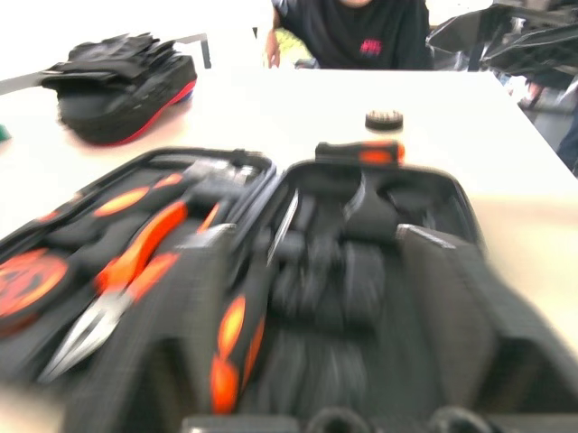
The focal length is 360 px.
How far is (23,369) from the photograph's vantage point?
15.3cm

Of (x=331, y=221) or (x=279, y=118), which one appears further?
(x=279, y=118)

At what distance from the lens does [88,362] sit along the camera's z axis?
0.530 ft

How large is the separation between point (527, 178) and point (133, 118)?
457mm

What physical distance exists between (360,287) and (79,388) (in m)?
0.139

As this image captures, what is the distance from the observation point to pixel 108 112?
0.436 metres

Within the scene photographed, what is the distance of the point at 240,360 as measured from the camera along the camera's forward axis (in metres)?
0.158

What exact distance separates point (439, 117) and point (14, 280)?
49.1 cm

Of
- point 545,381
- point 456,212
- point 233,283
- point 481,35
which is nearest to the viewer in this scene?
point 545,381

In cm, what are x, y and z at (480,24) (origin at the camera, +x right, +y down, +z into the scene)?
(15.5, -15.7, 28.4)

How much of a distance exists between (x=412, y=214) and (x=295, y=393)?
16.0 cm

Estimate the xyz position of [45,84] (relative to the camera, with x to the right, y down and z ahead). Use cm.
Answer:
(-30.8, -16.9, 44.4)

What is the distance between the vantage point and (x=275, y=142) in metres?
0.435

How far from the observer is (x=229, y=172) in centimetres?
31.8

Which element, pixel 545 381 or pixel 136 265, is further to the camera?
pixel 136 265

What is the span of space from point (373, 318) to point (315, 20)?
39.36 inches

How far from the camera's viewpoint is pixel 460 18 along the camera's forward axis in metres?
0.284

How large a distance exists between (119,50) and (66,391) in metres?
0.479

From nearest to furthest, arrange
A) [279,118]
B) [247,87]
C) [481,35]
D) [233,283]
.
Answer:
[233,283], [481,35], [279,118], [247,87]

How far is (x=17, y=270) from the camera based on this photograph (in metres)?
0.205

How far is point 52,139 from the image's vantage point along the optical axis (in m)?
0.495

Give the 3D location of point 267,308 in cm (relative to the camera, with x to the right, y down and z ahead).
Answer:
(-1.1, 4.8, 19.0)

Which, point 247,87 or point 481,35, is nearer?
point 481,35
